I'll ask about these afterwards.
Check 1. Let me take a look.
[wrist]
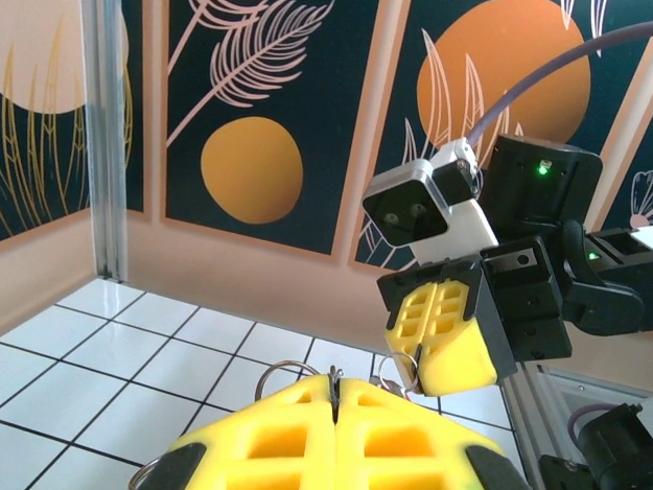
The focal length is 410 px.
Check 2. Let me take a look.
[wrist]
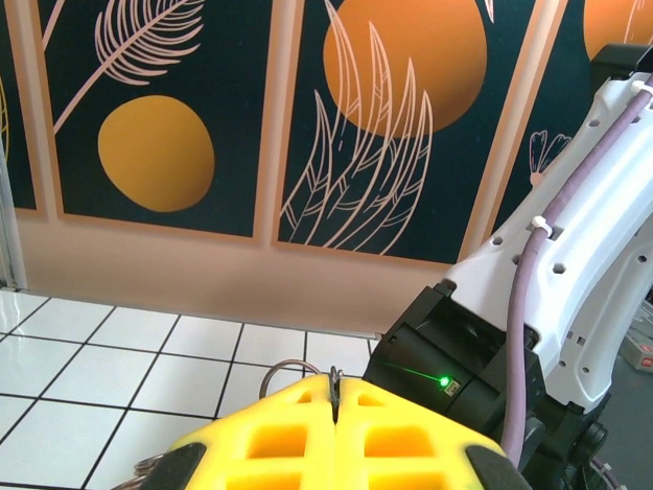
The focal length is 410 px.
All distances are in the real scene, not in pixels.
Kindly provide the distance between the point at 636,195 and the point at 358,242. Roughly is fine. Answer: 50 cm
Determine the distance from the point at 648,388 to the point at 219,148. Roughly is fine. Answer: 78 cm
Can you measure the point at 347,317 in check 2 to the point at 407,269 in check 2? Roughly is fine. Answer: 14 cm
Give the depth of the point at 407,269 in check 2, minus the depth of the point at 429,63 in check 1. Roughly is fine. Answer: 13 cm
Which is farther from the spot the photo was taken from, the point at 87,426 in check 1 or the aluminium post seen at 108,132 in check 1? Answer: The aluminium post seen at 108,132 in check 1
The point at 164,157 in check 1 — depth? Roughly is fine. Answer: 71 cm
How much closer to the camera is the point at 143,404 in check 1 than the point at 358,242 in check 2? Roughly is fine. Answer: 21 cm
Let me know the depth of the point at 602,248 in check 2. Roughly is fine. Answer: 21 cm
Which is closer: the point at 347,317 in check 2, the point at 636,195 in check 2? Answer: The point at 636,195 in check 2
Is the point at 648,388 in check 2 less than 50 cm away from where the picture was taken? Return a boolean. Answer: False
